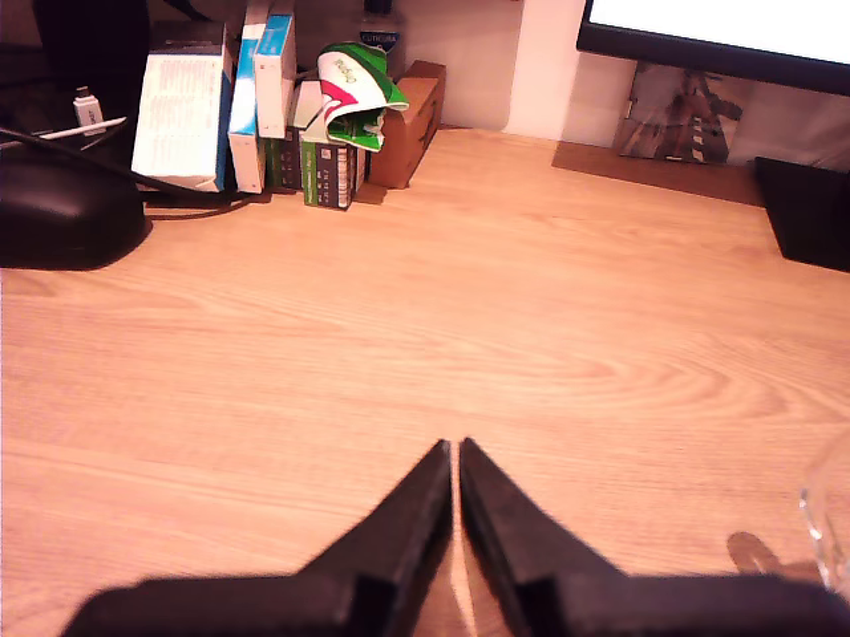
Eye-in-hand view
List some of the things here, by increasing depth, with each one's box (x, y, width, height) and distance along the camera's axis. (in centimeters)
1. white and blue box: [254, 0, 42, 139]; 36.9 cm
2. white and blue box: [228, 0, 42, 194]; 39.0 cm
3. computer monitor: [576, 0, 274, 272]; 39.1 cm
4. white and blue box: [131, 21, 103, 170]; 40.0 cm
5. green and white packet: [317, 42, 92, 109]; 40.5 cm
6. white USB connector: [73, 86, 32, 49]; 41.9 cm
7. green and black box: [266, 81, 57, 111]; 42.2 cm
8. brown cardboard box: [368, 60, 78, 128]; 44.3 cm
9. black lamp base: [756, 158, 94, 114]; 50.0 cm

